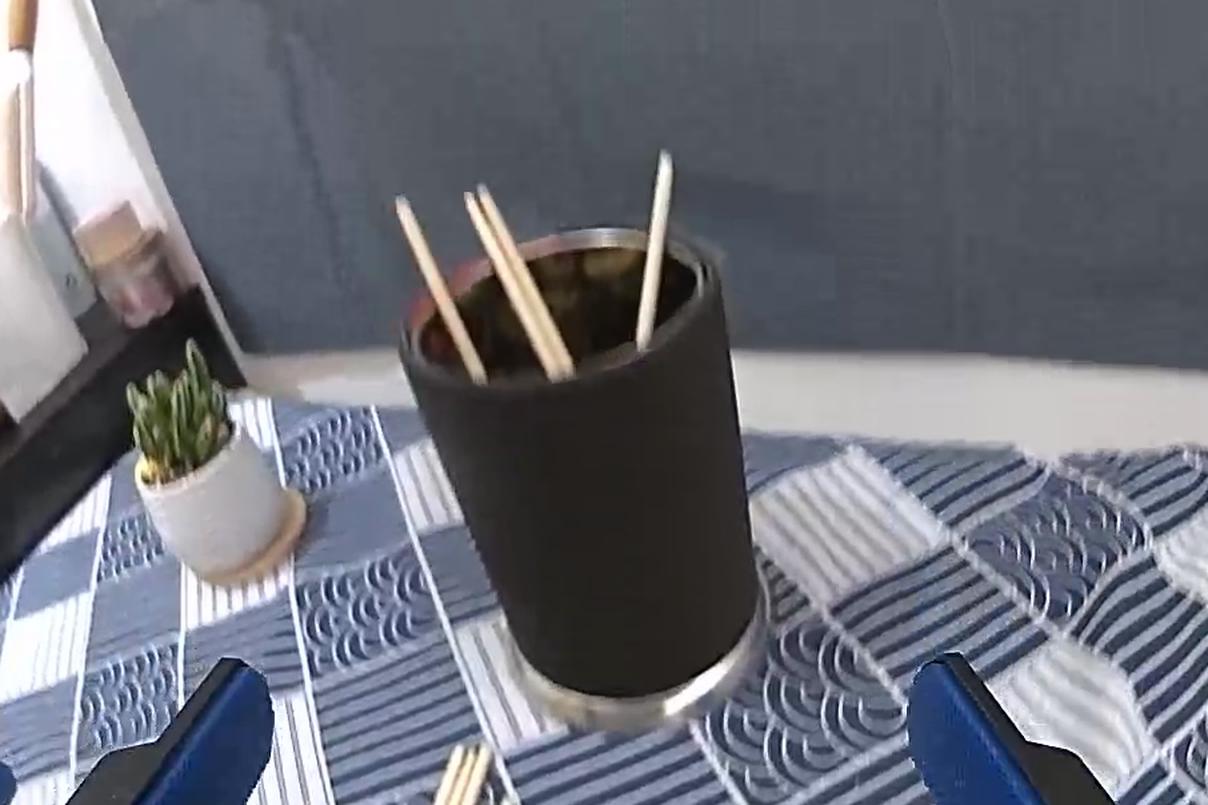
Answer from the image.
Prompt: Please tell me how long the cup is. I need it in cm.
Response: 19.1

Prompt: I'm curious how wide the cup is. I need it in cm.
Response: 9.5

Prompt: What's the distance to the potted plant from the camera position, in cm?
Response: 40.8

